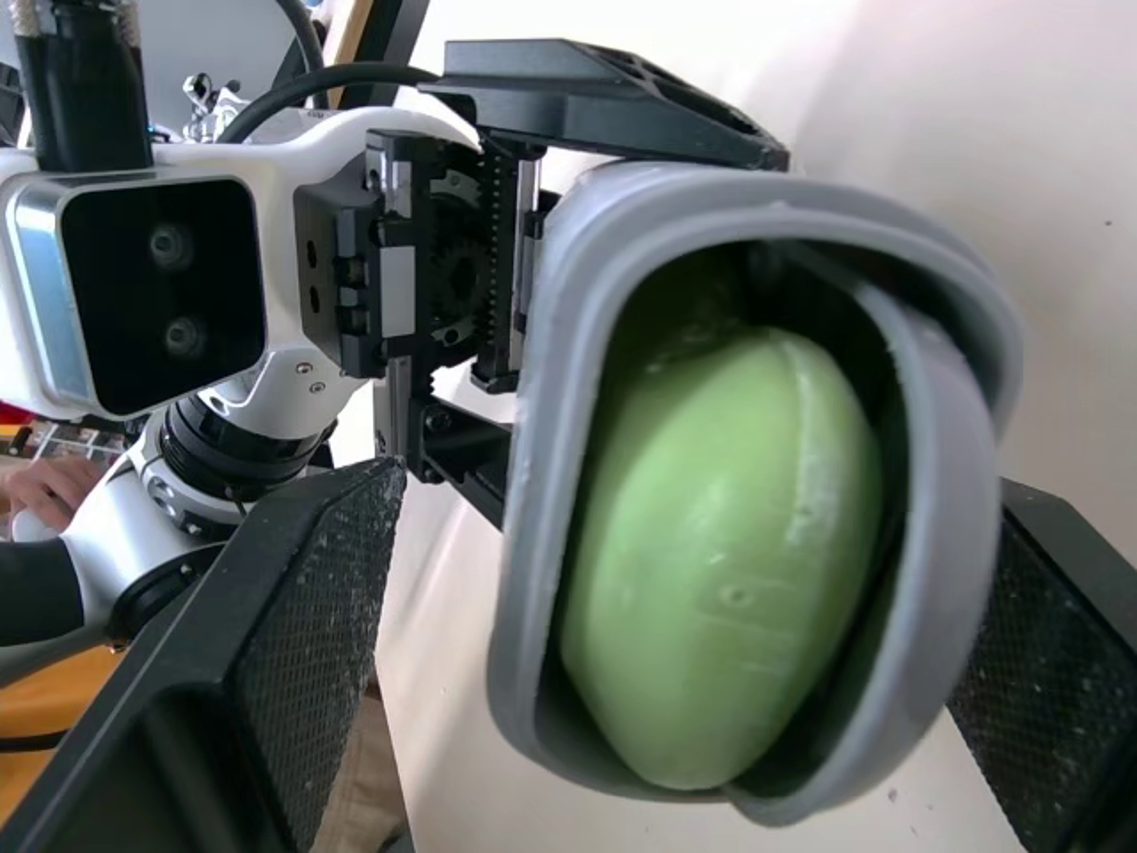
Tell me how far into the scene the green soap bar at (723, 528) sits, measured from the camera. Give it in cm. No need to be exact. The green soap bar at (723, 528) is at a depth of 5 cm.
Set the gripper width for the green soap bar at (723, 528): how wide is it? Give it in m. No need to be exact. The green soap bar at (723, 528) has a width of 0.02 m.
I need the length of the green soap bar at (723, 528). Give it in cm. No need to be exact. The true length of the green soap bar at (723, 528), not its pixel size, is 4 cm.
